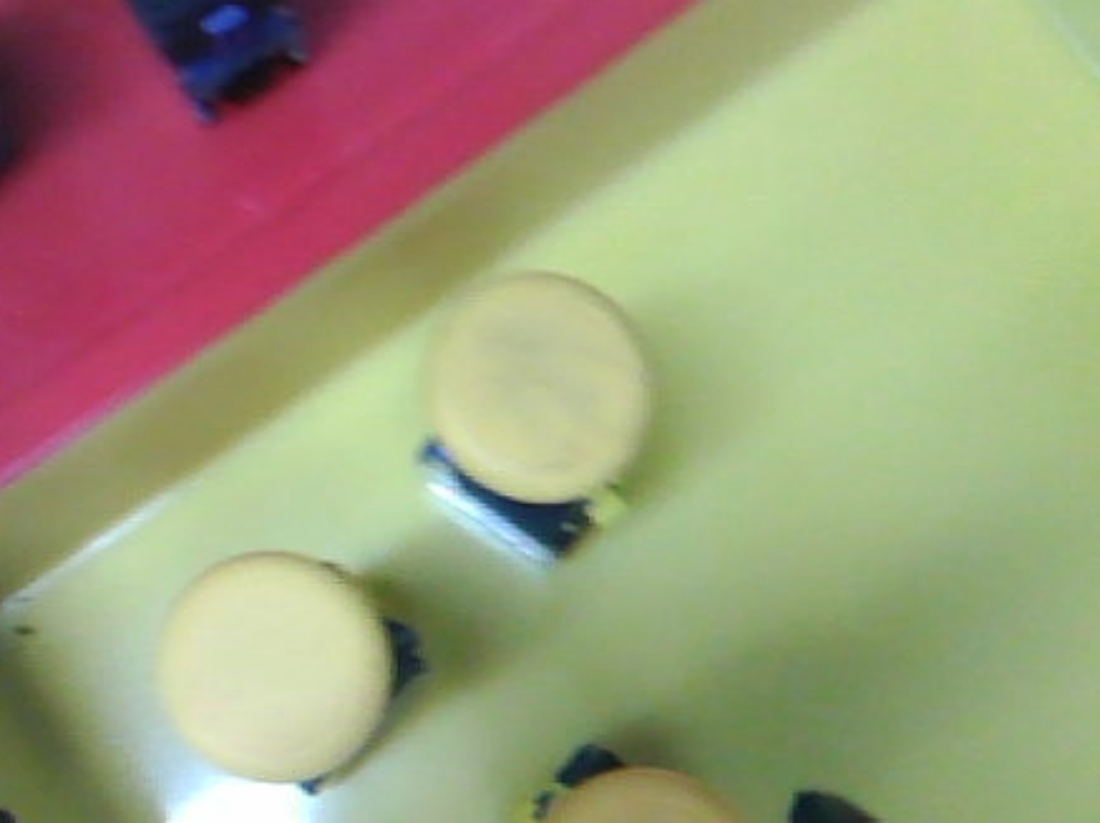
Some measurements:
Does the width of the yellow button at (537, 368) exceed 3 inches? Nope
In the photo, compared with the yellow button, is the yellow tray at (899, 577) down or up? Down
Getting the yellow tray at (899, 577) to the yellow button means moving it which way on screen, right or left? Left
